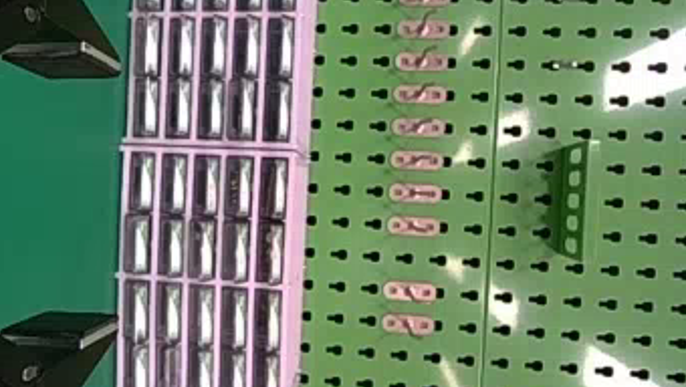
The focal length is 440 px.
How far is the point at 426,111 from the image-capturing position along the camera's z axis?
669 millimetres

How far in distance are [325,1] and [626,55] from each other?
0.450m

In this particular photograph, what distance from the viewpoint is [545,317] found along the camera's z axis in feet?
2.167

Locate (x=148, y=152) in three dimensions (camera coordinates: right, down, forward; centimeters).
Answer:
(-24.3, -5.2, 52.6)

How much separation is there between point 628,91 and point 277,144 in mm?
519

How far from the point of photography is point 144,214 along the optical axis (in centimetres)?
52.6

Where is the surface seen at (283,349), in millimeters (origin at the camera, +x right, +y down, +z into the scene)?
(-72, 187, 517)

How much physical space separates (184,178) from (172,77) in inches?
5.01

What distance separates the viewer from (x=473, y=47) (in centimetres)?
66.6

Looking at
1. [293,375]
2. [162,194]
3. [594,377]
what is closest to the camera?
[162,194]

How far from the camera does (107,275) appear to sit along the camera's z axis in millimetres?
508

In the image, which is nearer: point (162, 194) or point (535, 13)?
point (162, 194)

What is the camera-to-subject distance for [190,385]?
0.522 meters

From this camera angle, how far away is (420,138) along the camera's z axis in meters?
0.668

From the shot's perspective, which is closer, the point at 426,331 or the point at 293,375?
the point at 293,375

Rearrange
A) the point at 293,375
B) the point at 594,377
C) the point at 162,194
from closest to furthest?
the point at 162,194, the point at 293,375, the point at 594,377

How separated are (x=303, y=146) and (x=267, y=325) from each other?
24.4 centimetres

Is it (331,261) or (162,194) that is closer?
(162,194)

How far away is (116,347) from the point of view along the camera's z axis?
0.531 m

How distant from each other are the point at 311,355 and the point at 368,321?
0.103 metres

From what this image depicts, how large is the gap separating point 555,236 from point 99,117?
0.630m

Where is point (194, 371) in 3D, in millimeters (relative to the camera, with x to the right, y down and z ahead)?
(-184, 222, 526)

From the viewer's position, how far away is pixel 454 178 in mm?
667
